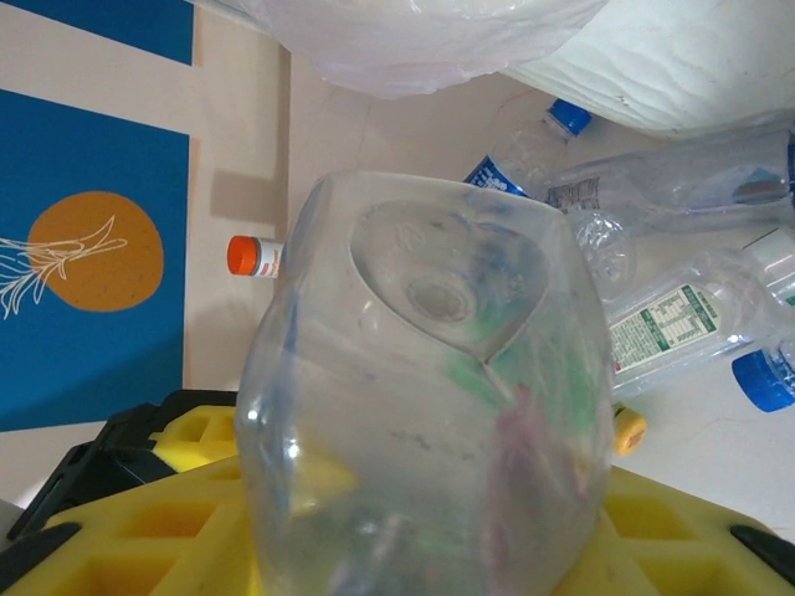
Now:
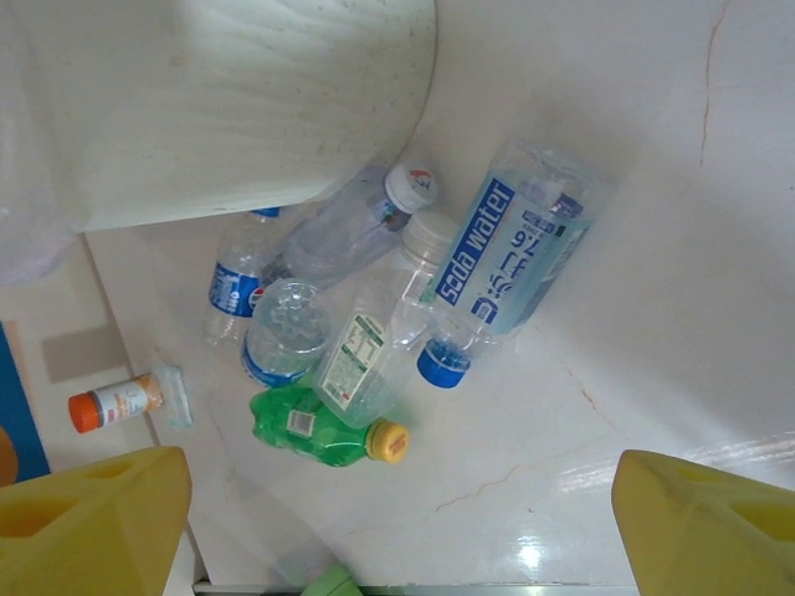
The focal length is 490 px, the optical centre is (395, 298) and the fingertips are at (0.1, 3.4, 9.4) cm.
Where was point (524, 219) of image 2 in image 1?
out of view
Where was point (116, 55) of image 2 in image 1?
out of view
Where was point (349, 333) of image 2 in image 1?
[664, 300]
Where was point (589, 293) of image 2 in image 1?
out of view
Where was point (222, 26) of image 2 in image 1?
out of view
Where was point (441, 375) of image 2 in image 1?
[769, 393]
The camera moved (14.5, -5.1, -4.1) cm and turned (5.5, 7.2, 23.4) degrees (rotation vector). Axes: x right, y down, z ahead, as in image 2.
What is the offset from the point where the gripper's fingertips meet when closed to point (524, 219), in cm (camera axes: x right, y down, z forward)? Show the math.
In image 1: out of view, so can't triangulate
Depth by eye ≈ 24.5 cm
Right of the camera = (x − centre x) × depth / focal length = (524 − 395) × 24.5 / 490 = 6.5 cm
Down from the camera = (y − centre y) × depth / focal length = (219 − 298) × 24.5 / 490 = -4.0 cm
Offset = (right, down, depth) − fingertips = (6.5, -4.0, 24.5) − (0.1, 3.4, 9.4) = (6.4, -7.4, 15.1) cm
Would closing now pinch that exact spot? no
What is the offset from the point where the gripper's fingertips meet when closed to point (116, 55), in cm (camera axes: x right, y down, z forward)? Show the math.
In image 1: out of view, so can't triangulate
Depth by eye ≈ 17.2 cm
Right of the camera = (x − centre x) × depth / focal length = (116 − 395) × 17.2 / 490 = -9.8 cm
Down from the camera = (y − centre y) × depth / focal length = (55 − 298) × 17.2 / 490 = -8.5 cm
Offset = (right, down, depth) − fingertips = (-9.8, -8.5, 17.2) − (0.1, 3.4, 9.4) = (-9.9, -11.9, 7.8) cm
Would closing now pinch that exact spot? no
